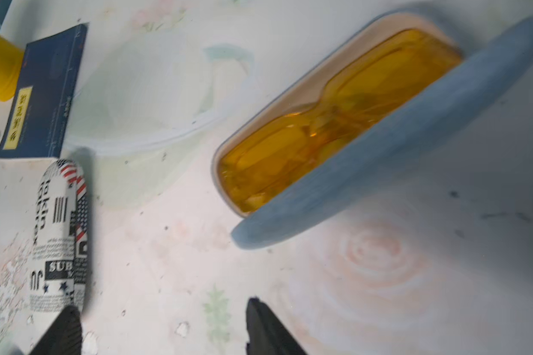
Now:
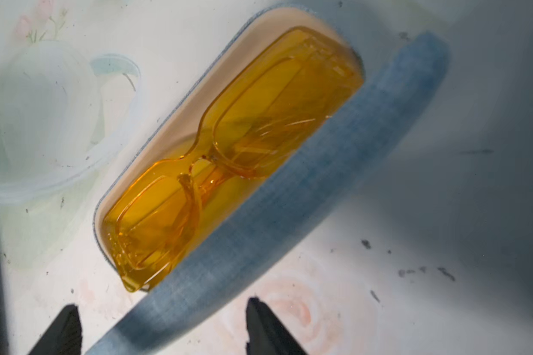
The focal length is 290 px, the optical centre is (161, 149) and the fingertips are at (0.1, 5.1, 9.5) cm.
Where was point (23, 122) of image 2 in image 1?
[131, 91]
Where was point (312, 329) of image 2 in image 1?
[400, 258]
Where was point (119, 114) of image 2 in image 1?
[230, 90]
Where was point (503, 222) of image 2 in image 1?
out of view
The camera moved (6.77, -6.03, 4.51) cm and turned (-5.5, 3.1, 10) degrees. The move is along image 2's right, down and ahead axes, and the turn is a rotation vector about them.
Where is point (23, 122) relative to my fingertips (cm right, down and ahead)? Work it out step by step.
In image 1: (131, 91)
Lens distortion: small
With the camera's turn undone = (131, 91) rotated by (5.5, -3.1, -10) degrees = (102, 69)
Shift in x = 102 - 23 = 79 px
Pixels from centre = 102 - 161 = -59 px
Depth = (focal length * move right - pixels from centre * move ahead) / shift = (290 * 6.77 - (-59) * 4.51) / 79 = (1963.3 - (-266.09)) / 79 = 2229.39 / 79 = 28.2 cm
Right of the camera = (x - centre x) * depth / focal length = (23 - 161) * 28.2 / 290 = -13.4 cm
Down from the camera = (y - centre y) * depth / focal length = (122 - 149) * 28.2 / 290 = -2.6 cm
From the fingertips = (right, down, depth) - fingertips = (-13.4, -2.6, 28.2) - (0.1, 5.1, 9.5) = (-13.5, -7.7, 18.7) cm
Between the fingers? no
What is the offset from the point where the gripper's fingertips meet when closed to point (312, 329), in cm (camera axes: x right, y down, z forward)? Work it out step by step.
In image 1: (400, 258)
Lens distortion: small
With the camera's turn undone = (400, 258) rotated by (5.5, -3.1, -10) degrees = (381, 185)
Shift in y = 185 - 329 = -144 px
Pixels from centre = 185 - 149 = 36 px
Depth = (focal length * move down - pixels from centre * move ahead) / shift = (290 * (-6.03) - 36 * 4.51) / (-144) = (-1748.7 - 162.36) / (-144) = -1911.06 / (-144) = 13.3 cm
Right of the camera: about 7.0 cm
Down from the camera: about 7.7 cm
From the fingertips = (right, down, depth) - fingertips = (7.0, 7.7, 13.3) - (0.1, 5.1, 9.5) = (6.9, 2.6, 3.8) cm
Between the fingers? no
